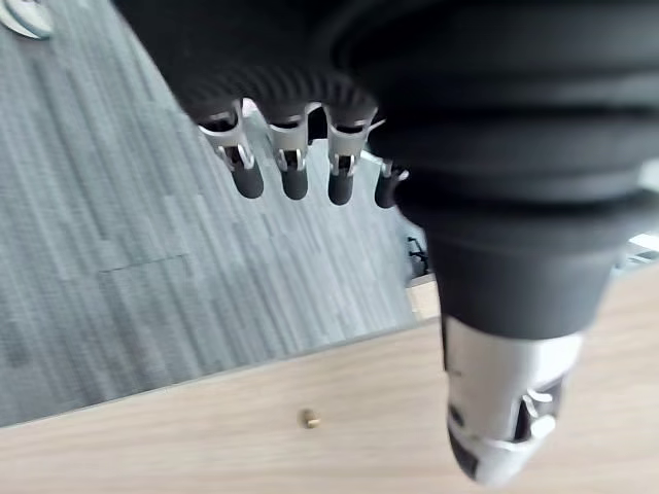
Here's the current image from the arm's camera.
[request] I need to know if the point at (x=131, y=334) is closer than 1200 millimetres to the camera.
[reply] Yes
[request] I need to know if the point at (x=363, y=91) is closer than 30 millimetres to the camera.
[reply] No
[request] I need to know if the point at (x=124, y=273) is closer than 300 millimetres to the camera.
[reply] No
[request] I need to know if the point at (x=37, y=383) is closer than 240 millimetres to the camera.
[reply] No
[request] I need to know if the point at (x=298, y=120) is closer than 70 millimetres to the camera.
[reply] No
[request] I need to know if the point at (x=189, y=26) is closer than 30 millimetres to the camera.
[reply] No
